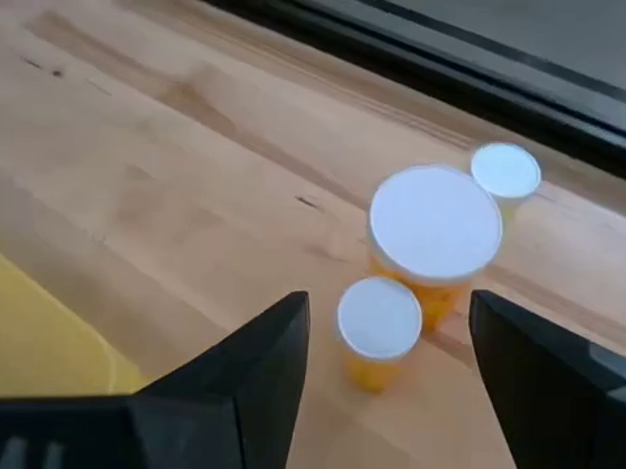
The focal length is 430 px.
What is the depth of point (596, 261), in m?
0.208
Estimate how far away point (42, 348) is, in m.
0.185
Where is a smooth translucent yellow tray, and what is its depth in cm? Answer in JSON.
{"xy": [14, 347], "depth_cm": 18.5}
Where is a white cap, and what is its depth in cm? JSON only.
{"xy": [380, 313], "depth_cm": 13.1}
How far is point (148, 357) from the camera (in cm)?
18.4
